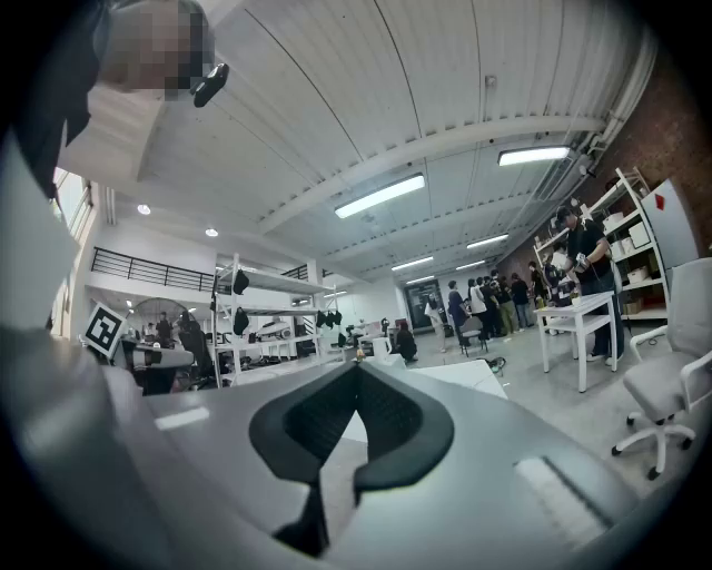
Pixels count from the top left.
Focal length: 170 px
I'm checking: the spot at (482, 273) further than 2m from the camera? Return a boolean. Answer: true
Next, the distance between the spot at (284, 138) and the spot at (464, 346). In m, please. Answer: 4.95
Tell me the distance from the viewpoint to the spot at (464, 346). In m, please. Answer: 3.45
The spot at (498, 294) or the spot at (284, 138), which one's closer? Answer: spot at (284, 138)
please estimate depth for the spot at (225, 187)
In m, please. Answer: 1.69
